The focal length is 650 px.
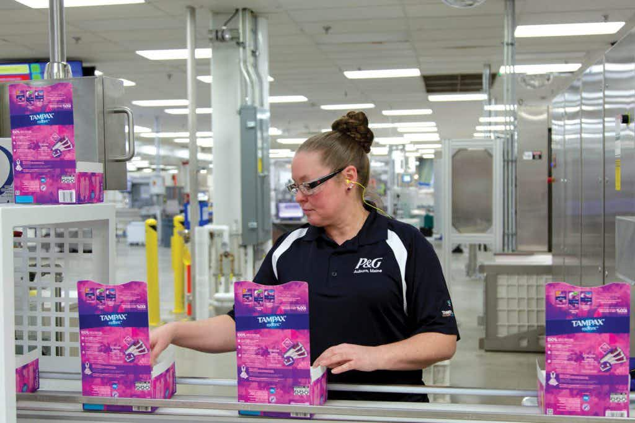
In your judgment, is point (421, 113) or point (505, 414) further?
point (421, 113)

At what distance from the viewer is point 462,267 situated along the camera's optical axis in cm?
1283

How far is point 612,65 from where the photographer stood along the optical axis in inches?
148

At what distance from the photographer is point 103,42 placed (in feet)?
25.9

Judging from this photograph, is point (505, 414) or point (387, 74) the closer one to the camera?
point (505, 414)

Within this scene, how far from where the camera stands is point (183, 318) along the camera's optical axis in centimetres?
759

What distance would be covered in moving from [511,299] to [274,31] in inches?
155

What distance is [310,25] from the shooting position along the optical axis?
7.19m

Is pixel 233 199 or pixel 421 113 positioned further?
pixel 421 113

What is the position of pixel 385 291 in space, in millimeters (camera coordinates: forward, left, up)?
(1791, -188, -221)

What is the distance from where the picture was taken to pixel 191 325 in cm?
178

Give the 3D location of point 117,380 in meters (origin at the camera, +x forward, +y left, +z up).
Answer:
(1.40, 0.43, -0.37)

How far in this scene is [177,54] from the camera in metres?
8.59

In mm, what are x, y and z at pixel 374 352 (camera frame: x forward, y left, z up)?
(1557, -136, -338)

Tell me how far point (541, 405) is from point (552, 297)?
245mm

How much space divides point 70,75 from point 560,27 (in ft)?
22.2

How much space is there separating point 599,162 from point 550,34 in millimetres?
3974

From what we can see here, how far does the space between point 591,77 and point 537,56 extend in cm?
483

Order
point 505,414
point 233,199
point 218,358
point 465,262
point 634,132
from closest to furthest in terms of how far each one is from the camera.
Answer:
point 505,414, point 634,132, point 218,358, point 233,199, point 465,262

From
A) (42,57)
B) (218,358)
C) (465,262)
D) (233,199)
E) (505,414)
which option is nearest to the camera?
(505,414)

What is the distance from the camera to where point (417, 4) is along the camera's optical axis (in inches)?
252

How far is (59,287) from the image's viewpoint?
1.67 metres

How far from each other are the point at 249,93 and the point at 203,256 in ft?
5.69
